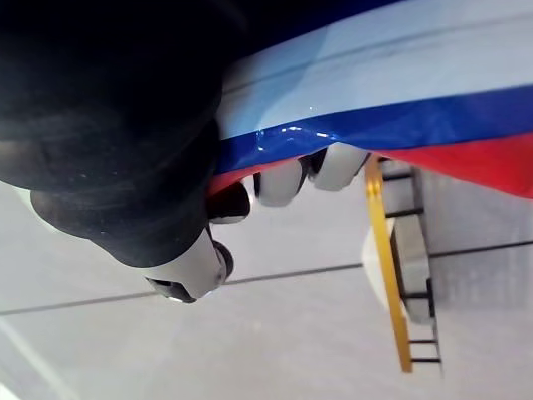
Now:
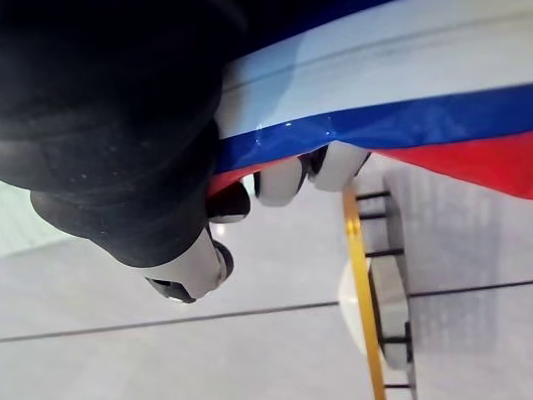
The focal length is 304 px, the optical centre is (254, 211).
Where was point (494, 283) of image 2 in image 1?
[525, 240]
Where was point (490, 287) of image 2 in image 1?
[521, 244]
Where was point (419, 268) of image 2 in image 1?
[446, 228]
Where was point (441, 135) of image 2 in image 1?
on the gripper
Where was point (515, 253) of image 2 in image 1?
out of view
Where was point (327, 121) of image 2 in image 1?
on the gripper
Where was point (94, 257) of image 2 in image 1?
hidden
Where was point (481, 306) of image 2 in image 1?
[511, 263]
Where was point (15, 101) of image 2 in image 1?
on the gripper
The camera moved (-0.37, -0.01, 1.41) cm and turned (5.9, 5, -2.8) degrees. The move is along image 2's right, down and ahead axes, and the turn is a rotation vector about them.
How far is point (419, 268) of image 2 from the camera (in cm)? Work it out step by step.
Match in image 1: (446, 228)
Lens distortion: small
Corrected for the turn = (446, 228) rotated by (-5.9, -5, 2.8) degrees = (411, 267)
Shift in x = 411 - 419 = -8 px, too small to triangulate
Depth by eye ≈ 41.1 cm
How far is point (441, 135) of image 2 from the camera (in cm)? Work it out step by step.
Match in image 1: it moves with the camera, so can't triangulate
Depth by eye ≈ 6.1 cm
